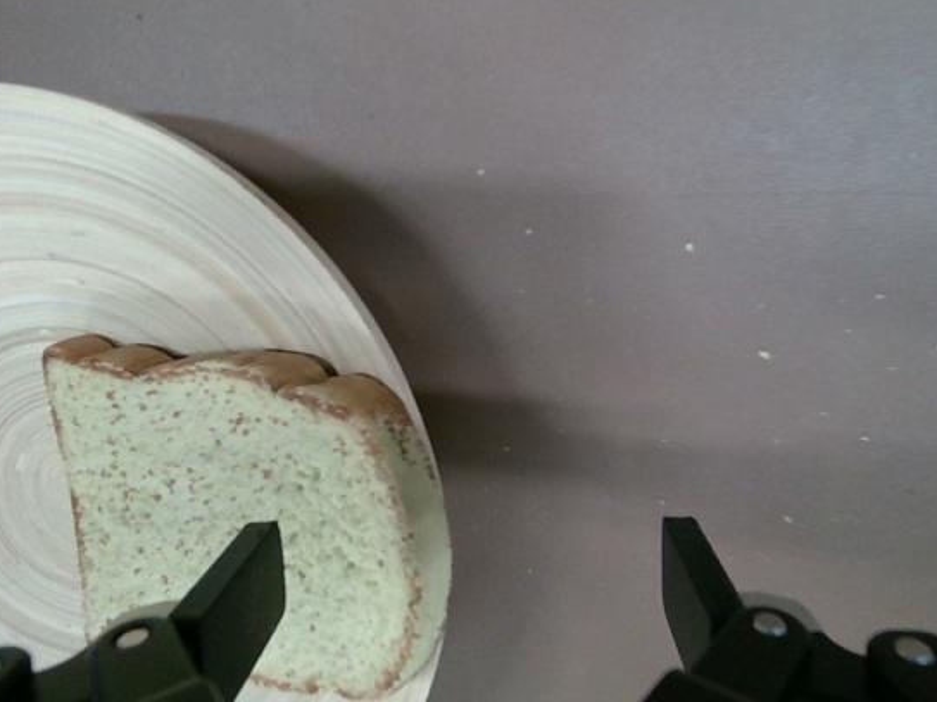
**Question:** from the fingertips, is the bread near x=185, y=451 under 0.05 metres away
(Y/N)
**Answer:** N

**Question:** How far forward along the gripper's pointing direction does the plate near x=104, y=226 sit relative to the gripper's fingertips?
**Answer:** 6.1 centimetres

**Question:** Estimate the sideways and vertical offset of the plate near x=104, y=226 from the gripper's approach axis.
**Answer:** left by 12.2 centimetres, up by 7.4 centimetres

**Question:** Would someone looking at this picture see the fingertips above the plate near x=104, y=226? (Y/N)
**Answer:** N

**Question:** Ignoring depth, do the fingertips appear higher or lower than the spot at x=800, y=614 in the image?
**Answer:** higher

